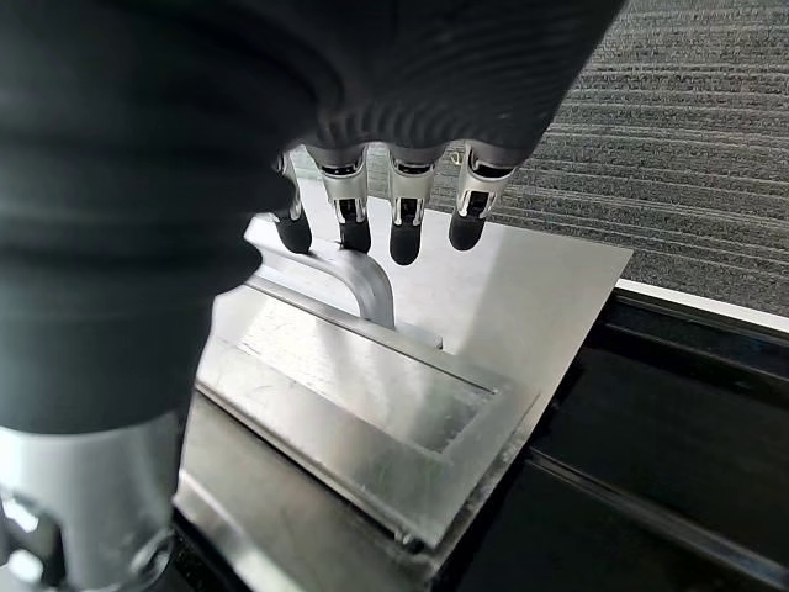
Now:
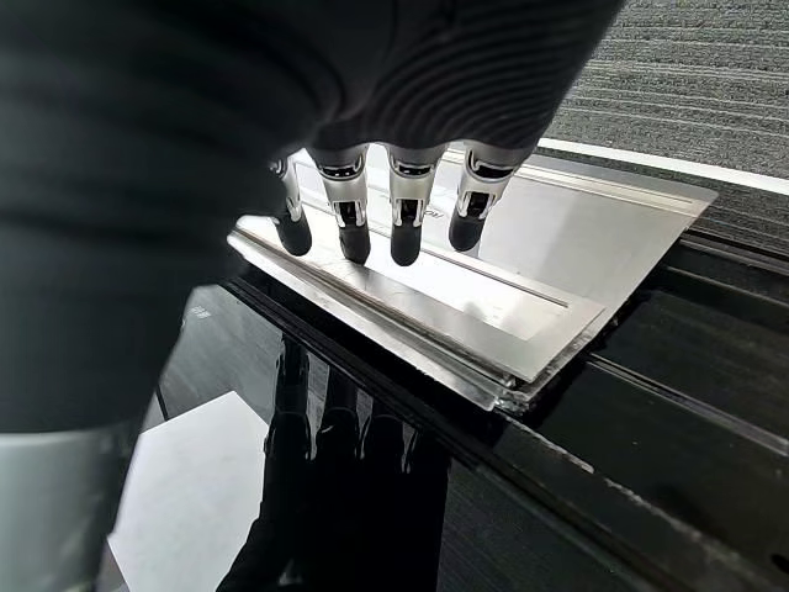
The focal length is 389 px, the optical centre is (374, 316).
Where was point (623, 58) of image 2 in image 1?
[526, 179]
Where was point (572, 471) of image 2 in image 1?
out of view
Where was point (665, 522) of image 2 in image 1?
out of view
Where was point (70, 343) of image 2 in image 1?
on the gripper
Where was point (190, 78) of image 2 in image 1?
on the gripper
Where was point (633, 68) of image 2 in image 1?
[535, 188]
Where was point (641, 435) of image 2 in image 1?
out of view
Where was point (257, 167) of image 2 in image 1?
on the gripper
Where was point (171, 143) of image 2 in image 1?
on the gripper
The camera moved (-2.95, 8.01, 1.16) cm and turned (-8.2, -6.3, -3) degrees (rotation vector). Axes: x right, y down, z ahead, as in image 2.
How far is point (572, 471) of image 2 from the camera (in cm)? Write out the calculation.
In image 1: out of view, so can't triangulate
Depth by eye ≈ 10.2 cm
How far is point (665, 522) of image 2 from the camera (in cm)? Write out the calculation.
In image 1: out of view, so can't triangulate
Depth by eye ≈ 9.3 cm
